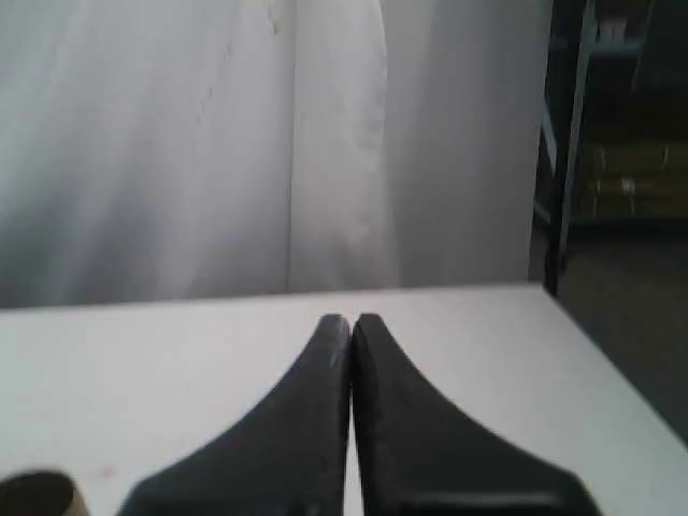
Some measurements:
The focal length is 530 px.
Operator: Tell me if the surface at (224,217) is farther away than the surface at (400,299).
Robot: Yes.
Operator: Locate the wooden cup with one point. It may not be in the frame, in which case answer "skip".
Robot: (38,493)
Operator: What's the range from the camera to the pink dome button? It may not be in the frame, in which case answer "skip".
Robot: skip
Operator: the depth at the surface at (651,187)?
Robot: 3006 mm.
